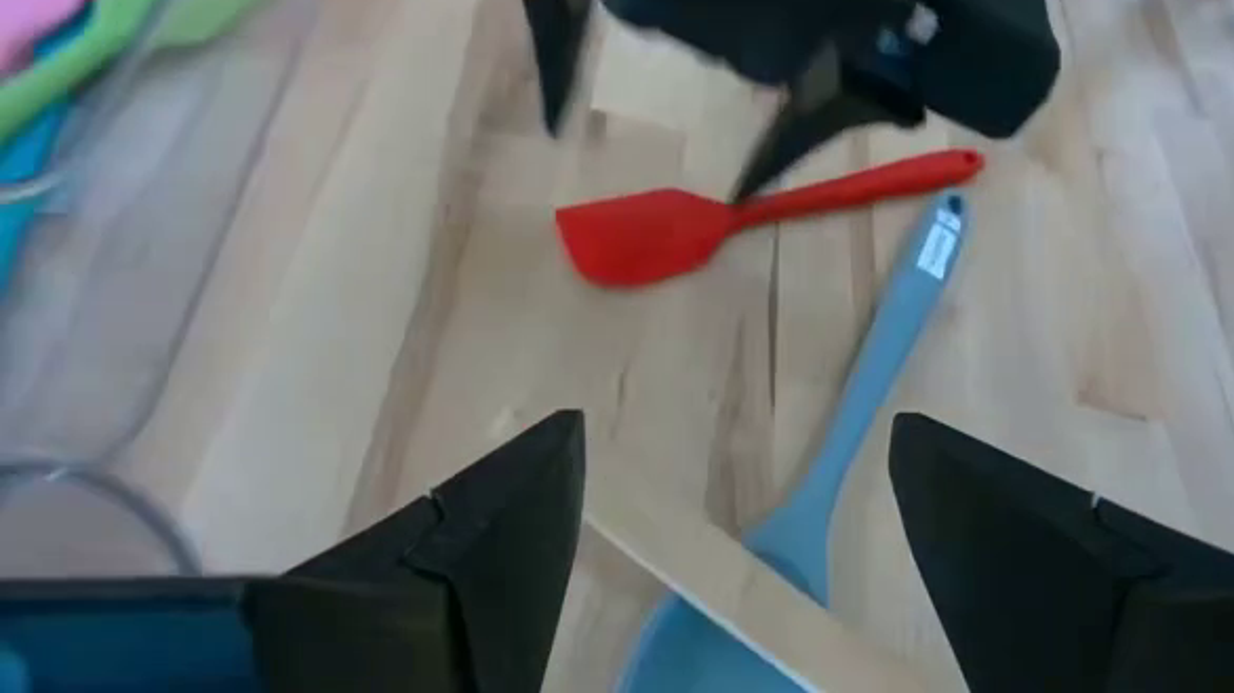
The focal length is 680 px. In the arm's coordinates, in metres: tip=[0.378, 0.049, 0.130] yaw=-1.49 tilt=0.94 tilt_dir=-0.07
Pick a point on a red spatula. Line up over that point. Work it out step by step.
Red spatula: at (717, 220)
Where the gripper would land: (652, 568)
Error right in the image ≈ 0.026 m
Error up in the image ≈ 0.140 m
Image right, in the arm's axes = (cos(yaw), sin(yaw)) = (cos(-1.49), sin(-1.49)) = (0.081, -0.997)
Image up, in the arm's axes = (-sin(yaw), cos(yaw)) = (0.997, 0.081)
Move = error right * image right + error up * image up = 0.026 * (0.081, -0.997) + 0.140 * (0.997, 0.081) = (0.142, -0.015) m
Goal = tip + move = (0.378, 0.049) + (0.142, -0.015) = (0.520, 0.034) m
Distance to move = sqrt(0.142^2 + (-0.015)^2) = 0.143 m
Already lined up (within 0.02 m)? 0.143 >= 0.02, so no
